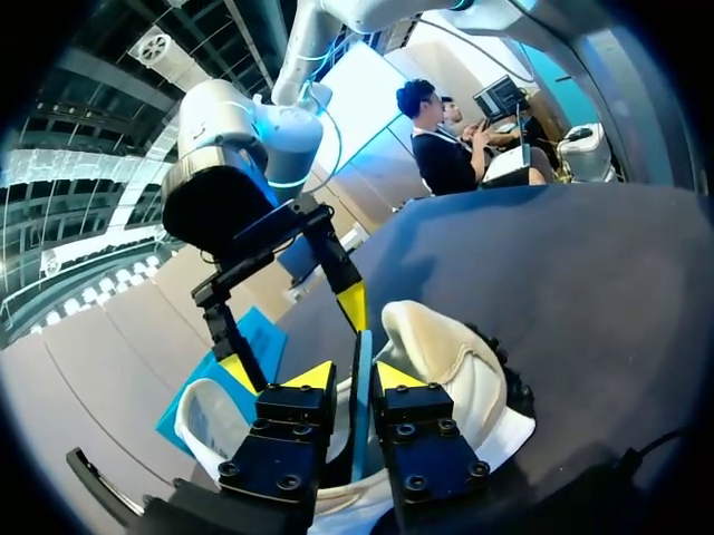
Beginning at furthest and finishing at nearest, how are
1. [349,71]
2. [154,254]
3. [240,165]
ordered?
[154,254]
[349,71]
[240,165]

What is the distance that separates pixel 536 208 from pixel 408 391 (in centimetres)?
33.8

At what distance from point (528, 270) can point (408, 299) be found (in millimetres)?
191

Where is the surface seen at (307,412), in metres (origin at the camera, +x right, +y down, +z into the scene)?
(-0.016, 0.048, 0.070)

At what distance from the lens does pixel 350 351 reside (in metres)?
0.358

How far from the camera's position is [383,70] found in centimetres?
120.5

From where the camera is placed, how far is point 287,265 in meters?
1.634

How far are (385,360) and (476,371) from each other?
0.062m

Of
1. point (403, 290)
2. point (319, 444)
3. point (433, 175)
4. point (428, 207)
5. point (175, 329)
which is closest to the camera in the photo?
point (319, 444)

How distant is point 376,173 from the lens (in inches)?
74.78

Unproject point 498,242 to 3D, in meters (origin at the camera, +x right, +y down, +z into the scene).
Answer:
(0.203, -0.043, 0.289)

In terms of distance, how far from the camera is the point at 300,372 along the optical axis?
1.371 ft

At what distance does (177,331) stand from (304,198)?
239.5cm

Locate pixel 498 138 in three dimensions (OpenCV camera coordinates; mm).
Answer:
(1093, -1026, 1341)

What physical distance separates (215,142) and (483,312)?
0.311m

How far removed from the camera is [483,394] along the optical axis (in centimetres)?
8.9

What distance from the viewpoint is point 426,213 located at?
2.114 ft

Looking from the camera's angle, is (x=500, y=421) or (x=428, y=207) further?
(x=428, y=207)

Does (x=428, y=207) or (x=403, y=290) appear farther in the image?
(x=428, y=207)

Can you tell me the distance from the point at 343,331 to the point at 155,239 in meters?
8.367

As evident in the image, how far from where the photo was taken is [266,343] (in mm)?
557

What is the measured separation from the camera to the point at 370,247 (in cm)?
79.8

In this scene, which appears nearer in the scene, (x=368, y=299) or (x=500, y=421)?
(x=500, y=421)
